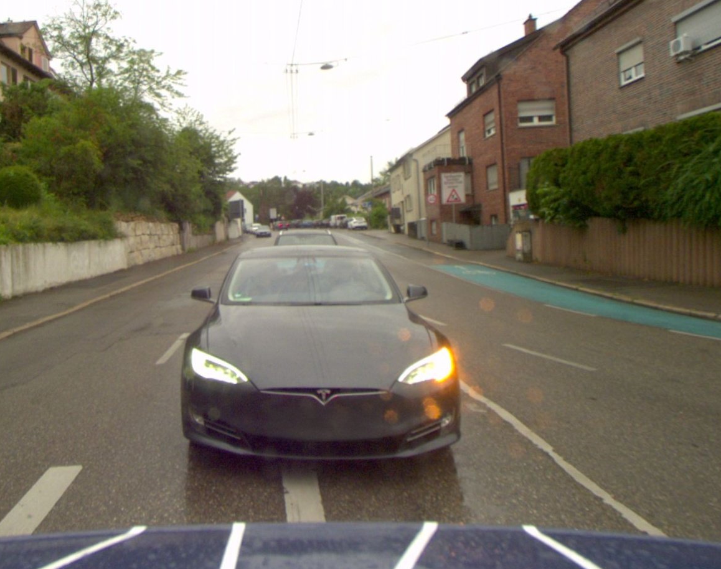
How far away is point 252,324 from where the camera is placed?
459 cm

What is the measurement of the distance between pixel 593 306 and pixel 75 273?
48.0 feet

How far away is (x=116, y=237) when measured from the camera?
2119 centimetres

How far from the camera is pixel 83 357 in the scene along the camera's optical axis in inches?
302

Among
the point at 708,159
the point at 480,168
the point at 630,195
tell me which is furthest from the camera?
the point at 480,168

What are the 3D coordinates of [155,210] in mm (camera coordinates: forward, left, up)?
(30758, 11963, 4222)

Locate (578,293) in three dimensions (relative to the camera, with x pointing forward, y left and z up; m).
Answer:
(15.46, -5.05, -0.16)

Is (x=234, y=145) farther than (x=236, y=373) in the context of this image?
Yes

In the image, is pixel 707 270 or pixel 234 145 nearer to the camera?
pixel 707 270

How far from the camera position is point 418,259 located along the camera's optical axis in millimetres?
26867

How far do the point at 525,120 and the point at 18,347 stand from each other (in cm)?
2731

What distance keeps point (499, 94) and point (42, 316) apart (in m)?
25.9

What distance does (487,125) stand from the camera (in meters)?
33.0

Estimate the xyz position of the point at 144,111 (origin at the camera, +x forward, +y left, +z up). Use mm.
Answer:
(27334, 11414, 9039)

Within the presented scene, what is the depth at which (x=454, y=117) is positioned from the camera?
126 feet

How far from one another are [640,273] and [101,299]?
1408 centimetres

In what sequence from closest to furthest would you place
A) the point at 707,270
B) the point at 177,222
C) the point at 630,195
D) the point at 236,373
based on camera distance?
the point at 236,373, the point at 707,270, the point at 630,195, the point at 177,222

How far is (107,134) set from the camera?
928 inches

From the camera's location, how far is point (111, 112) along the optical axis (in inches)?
925

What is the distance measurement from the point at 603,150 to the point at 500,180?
48.9 feet

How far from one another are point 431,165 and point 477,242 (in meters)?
8.76

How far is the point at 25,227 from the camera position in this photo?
47.3 feet

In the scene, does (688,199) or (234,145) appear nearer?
(688,199)
